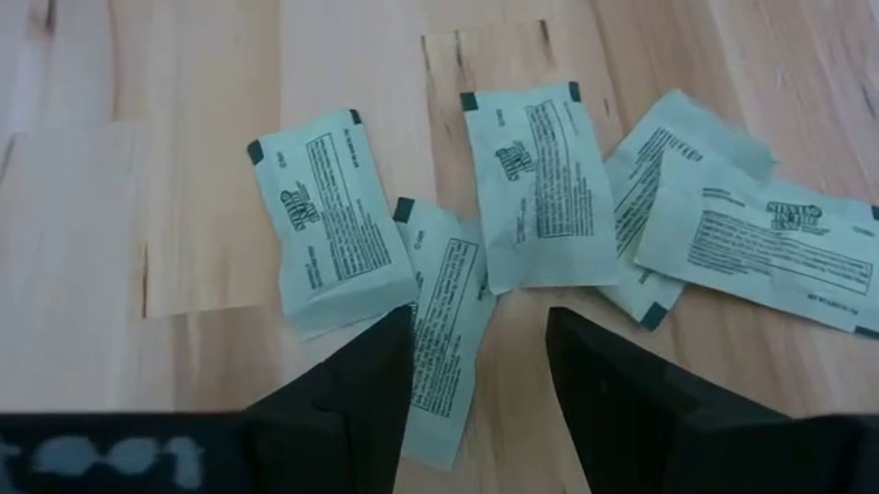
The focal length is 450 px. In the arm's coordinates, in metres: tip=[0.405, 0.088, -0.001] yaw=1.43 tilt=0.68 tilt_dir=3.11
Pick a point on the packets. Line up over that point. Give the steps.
Packets: at (529, 185)
Spot straight below the gripper: (484, 330)
Error right in the picture ≈ 0.013 m
Error up in the picture ≈ 0.036 m
Picture right, in the arm's axes = (cos(yaw), sin(yaw)) = (cos(1.43), sin(1.43)) = (0.140, 0.990)
Picture up, in the arm's axes = (-sin(yaw), cos(yaw)) = (-0.990, 0.140)
Move = error right × picture right + error up × picture up = 0.013 × (0.140, 0.990) + 0.036 × (-0.990, 0.140) = (-0.034, 0.018) m
Goal = tip + move = (0.405, 0.088) + (-0.034, 0.018) = (0.371, 0.106) m
Length of the move = √((-0.034)² + 0.018²) = 0.038 m
Lined up to begin with (within 0.02 m)? 0.038 ≥ 0.02, so no
